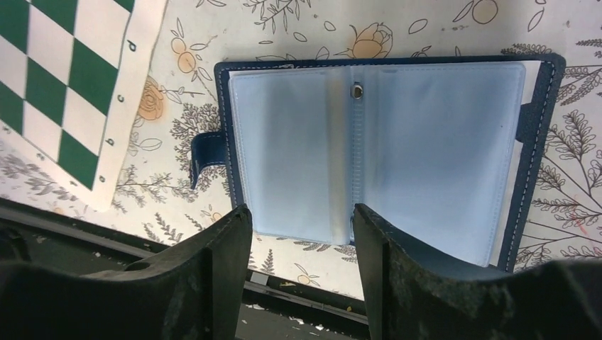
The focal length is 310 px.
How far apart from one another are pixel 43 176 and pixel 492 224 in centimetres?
33.9

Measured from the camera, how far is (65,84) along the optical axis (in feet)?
0.698

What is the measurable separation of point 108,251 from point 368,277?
25.8 cm

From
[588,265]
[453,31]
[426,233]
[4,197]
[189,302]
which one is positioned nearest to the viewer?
[588,265]

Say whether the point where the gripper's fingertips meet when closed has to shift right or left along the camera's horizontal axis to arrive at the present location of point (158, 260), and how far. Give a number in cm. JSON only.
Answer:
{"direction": "left", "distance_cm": 3.9}

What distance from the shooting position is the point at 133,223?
246 millimetres

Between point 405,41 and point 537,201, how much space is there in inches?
3.81

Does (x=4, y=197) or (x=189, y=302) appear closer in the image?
(x=189, y=302)

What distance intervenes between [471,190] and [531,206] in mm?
30

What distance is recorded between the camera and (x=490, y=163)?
13.8 centimetres

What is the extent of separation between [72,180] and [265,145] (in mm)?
189

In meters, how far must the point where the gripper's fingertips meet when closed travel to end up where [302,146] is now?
0.035

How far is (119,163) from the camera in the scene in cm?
22.4

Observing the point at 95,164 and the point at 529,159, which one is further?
the point at 95,164

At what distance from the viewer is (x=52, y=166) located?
251mm

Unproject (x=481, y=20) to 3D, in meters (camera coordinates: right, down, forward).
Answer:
(0.073, -0.063, 0.124)

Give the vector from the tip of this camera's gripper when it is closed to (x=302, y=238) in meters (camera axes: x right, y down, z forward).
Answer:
(0.000, 0.021, 0.037)

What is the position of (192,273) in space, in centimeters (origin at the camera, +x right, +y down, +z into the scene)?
(-2.7, 2.4, 7.4)

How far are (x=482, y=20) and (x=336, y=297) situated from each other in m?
0.176

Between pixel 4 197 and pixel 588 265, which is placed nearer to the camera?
pixel 588 265

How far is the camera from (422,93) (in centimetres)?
13.7

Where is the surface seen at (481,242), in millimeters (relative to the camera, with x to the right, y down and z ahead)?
(89, 34, 152)

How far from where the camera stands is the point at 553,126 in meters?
0.130

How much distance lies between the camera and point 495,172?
13.9cm

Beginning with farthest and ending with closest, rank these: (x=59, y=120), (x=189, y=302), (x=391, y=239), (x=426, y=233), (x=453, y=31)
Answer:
1. (x=59, y=120)
2. (x=426, y=233)
3. (x=453, y=31)
4. (x=391, y=239)
5. (x=189, y=302)

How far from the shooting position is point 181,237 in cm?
23.4

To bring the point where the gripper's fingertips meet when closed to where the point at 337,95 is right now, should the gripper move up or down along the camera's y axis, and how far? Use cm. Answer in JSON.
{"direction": "up", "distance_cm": 5.6}
